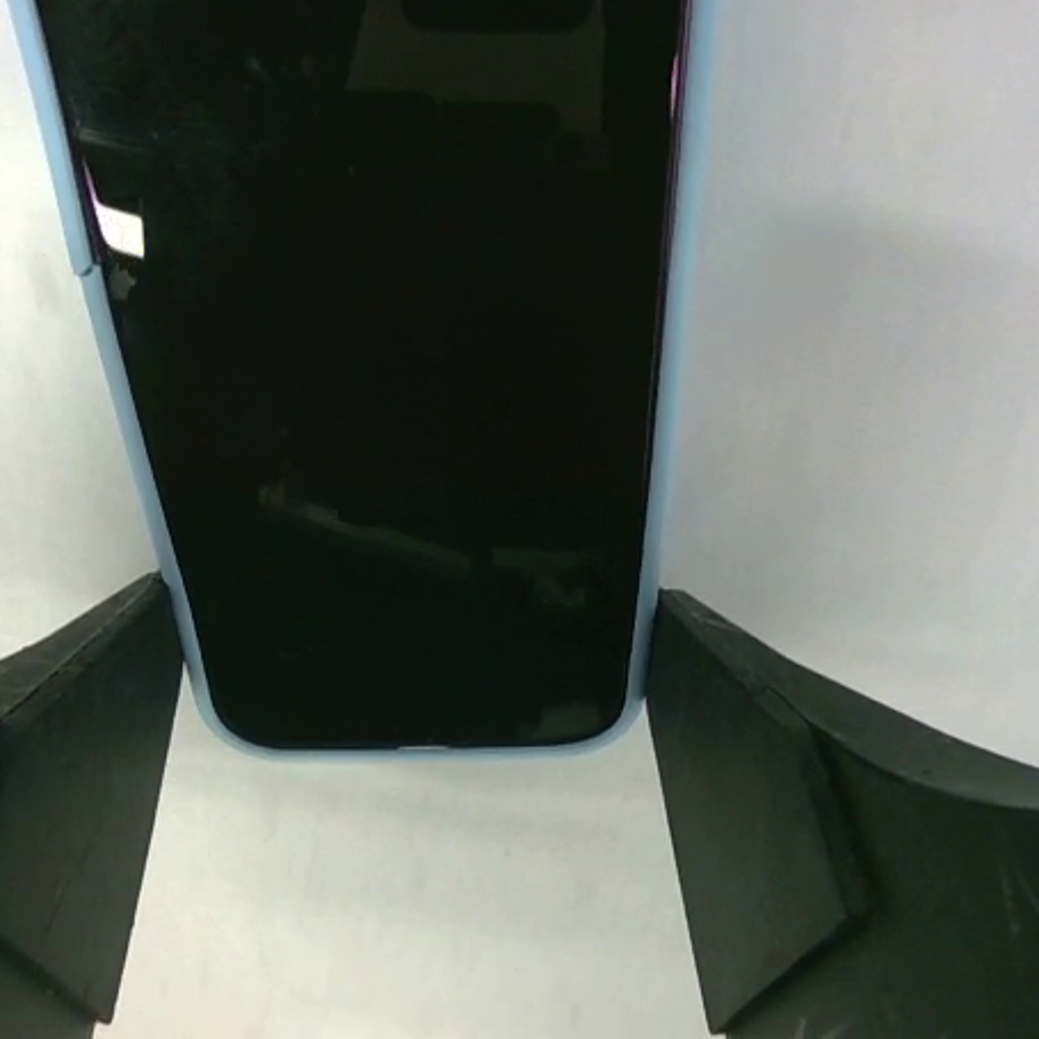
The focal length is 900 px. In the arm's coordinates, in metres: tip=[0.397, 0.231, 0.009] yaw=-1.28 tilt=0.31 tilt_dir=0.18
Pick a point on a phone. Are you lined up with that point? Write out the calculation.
Phone: pixel (364, 176)
Spot straight below the gripper: (416, 600)
Gap right in the image ~ -0.006 m
Gap up in the image ~ 0.071 m
Image right, in the arm's axes = (cos(yaw), sin(yaw)) = (cos(-1.28), sin(-1.28)) = (0.287, -0.958)
Image up, in the arm's axes = (-sin(yaw), cos(yaw)) = (0.958, 0.287)
Move = gap right * image right + gap up * image up = -0.006 * (0.287, -0.958) + 0.071 * (0.958, 0.287) = (0.066, 0.026) m
New position = tip + move = (0.397, 0.231) + (0.066, 0.026) = (0.463, 0.257) m
Distance to move = sqrt(0.066**2 + 0.026**2) = 0.071 m
Lined up (within 0.02 m)? 0.071 >= 0.02, so no
